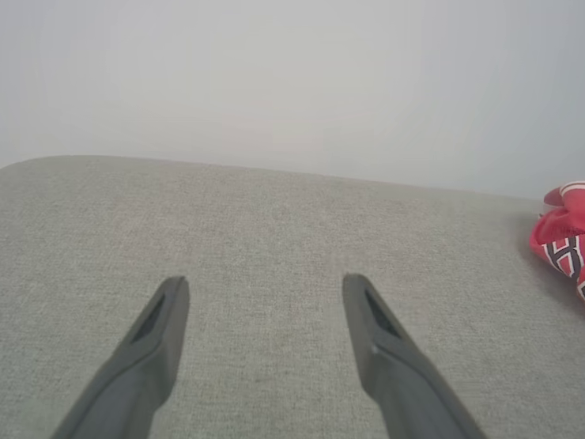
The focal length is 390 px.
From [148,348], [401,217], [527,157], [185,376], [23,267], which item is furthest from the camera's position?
[527,157]

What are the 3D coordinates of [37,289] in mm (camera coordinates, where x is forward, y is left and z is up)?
(253, 174, -47)

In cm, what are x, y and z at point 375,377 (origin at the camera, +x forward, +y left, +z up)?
(7.9, -1.7, -3.3)

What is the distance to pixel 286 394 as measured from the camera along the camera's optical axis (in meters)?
0.206

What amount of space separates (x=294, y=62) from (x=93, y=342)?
19.26 inches

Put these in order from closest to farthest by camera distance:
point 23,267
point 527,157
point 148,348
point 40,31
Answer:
1. point 148,348
2. point 23,267
3. point 40,31
4. point 527,157

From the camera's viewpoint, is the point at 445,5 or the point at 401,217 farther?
the point at 445,5

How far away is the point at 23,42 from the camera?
55.3cm

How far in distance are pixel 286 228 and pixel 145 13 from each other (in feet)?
1.337

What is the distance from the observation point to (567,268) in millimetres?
301

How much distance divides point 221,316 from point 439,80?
52.6cm

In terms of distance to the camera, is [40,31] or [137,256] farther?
[40,31]

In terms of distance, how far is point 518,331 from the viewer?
10.48 inches

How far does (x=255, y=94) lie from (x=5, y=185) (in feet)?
1.176

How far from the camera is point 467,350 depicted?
0.247 meters

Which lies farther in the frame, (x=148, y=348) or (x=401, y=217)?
(x=401, y=217)

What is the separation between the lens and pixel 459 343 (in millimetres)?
250

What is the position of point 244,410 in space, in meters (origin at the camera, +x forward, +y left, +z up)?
(0.196, 0.025, -0.100)

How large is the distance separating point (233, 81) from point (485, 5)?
366 millimetres

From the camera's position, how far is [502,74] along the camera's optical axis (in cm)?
61.1

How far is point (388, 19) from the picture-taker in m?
0.567

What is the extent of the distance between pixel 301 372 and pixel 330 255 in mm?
116

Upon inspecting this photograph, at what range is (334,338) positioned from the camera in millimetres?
241
